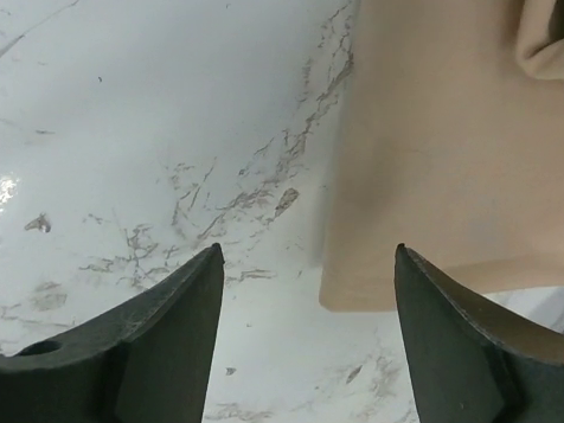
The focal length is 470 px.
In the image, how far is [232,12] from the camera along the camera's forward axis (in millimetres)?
176

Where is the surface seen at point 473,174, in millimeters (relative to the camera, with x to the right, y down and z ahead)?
(93, -18, 219)

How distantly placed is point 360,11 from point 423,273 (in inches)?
4.93

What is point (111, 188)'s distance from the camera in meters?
0.186

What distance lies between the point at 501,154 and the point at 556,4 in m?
0.073

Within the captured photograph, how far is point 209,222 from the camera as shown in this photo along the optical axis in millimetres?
207

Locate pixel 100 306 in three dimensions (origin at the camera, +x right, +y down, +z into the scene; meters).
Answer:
(-0.077, 0.040, 0.203)

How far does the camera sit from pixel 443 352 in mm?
95

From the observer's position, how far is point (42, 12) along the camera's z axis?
15.5 cm

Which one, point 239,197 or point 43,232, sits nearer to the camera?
point 43,232

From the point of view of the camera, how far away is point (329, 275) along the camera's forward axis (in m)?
0.221

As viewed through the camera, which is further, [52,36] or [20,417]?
[52,36]

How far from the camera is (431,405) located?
0.106 m

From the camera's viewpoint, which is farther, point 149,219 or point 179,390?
point 149,219

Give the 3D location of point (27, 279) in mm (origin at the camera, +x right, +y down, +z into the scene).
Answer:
(-99, 26, 188)

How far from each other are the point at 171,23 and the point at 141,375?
0.132 meters

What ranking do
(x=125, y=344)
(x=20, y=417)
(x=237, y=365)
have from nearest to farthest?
(x=20, y=417)
(x=125, y=344)
(x=237, y=365)

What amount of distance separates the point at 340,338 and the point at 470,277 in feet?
0.263

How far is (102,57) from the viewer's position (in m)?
0.167

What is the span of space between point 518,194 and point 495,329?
0.564ft

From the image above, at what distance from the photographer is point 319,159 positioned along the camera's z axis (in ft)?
0.705

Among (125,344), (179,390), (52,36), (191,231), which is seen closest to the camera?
(125,344)

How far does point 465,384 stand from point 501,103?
0.545 ft
